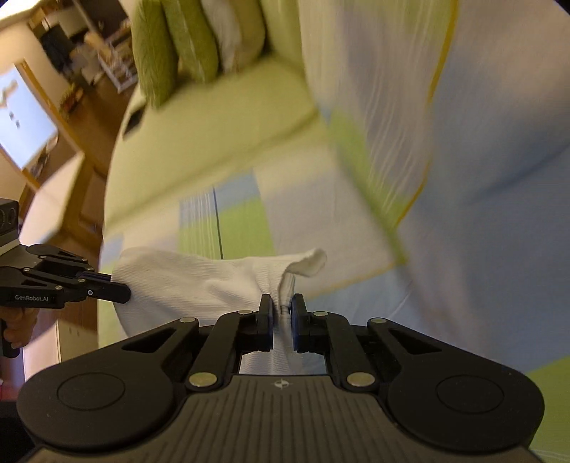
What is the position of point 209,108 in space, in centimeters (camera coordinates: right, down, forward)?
(-17.5, -31.7, 54.9)

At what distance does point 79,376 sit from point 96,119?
3691 millimetres

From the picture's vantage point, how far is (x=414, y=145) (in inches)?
8.19

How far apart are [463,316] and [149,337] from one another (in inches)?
11.00

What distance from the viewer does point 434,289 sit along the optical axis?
0.845 feet

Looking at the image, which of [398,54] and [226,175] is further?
[226,175]

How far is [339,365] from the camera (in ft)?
0.203

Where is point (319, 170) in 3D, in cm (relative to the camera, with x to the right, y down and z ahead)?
(5.0, -10.5, 36.9)

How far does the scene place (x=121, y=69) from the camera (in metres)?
2.112

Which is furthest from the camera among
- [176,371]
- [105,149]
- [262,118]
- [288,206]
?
[105,149]

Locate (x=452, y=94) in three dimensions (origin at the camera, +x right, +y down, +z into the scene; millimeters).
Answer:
(112, -100, 131)

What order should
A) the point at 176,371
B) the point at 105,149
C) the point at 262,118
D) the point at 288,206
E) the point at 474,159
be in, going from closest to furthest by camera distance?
the point at 176,371 → the point at 474,159 → the point at 288,206 → the point at 262,118 → the point at 105,149

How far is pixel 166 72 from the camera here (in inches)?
22.98

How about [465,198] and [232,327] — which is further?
[465,198]

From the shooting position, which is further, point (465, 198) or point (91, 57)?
point (91, 57)

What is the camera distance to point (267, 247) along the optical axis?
33.4cm

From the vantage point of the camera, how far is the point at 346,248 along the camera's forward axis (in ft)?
1.019

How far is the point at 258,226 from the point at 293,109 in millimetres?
276

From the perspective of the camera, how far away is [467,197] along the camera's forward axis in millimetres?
168

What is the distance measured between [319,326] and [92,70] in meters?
5.274

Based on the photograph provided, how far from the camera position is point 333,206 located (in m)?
0.339

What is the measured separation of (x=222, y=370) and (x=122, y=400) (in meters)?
0.026

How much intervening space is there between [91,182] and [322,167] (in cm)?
94.9
